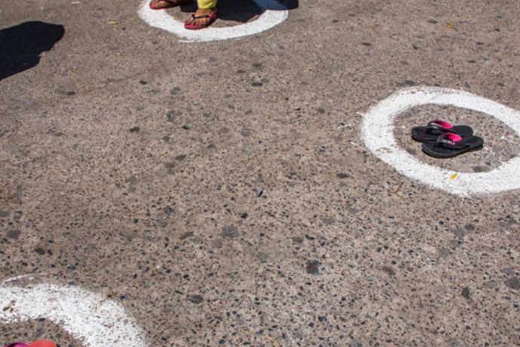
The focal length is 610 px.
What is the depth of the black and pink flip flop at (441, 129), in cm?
354.1
